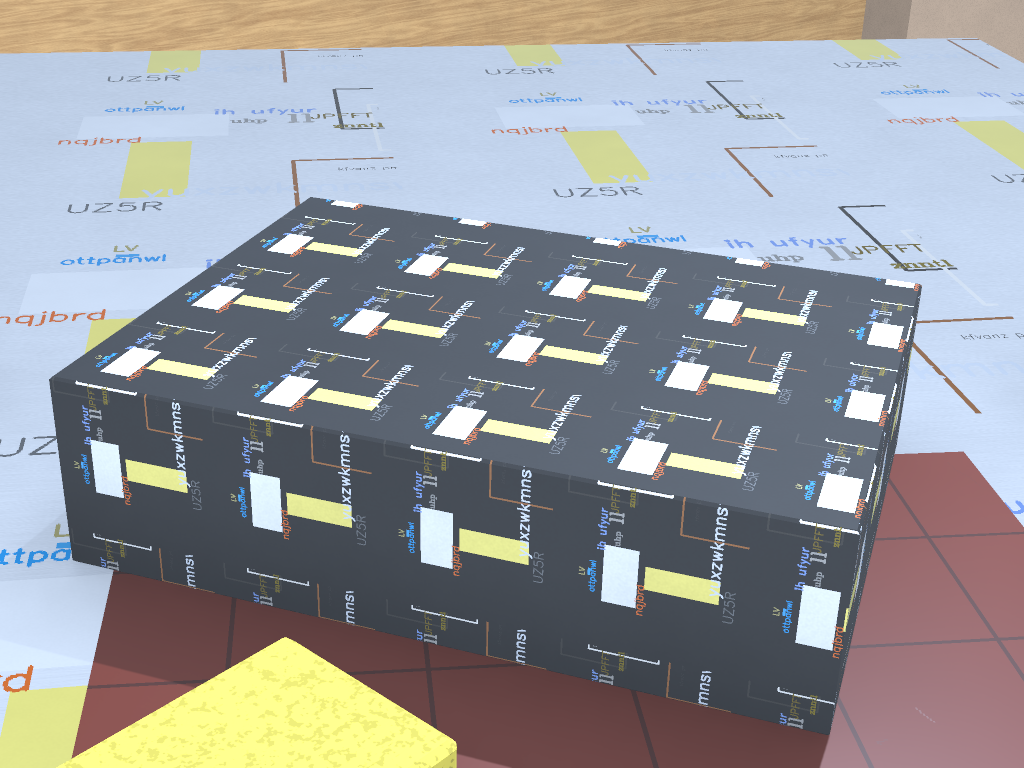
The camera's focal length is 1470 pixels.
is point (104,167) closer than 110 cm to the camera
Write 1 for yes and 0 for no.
1

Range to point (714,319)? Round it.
Its depth is about 46 cm.

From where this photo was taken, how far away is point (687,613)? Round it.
The camera is 38 cm from point (687,613).

